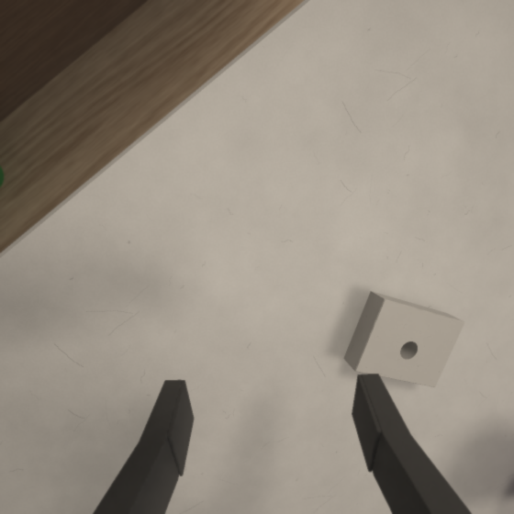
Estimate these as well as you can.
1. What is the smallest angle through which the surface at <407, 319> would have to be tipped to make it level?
roughly 0 degrees
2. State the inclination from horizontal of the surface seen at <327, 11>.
roughly 0 degrees
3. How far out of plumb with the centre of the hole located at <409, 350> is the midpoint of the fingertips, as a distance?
roughly 0.11m
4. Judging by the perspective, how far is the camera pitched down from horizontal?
roughly 73 degrees
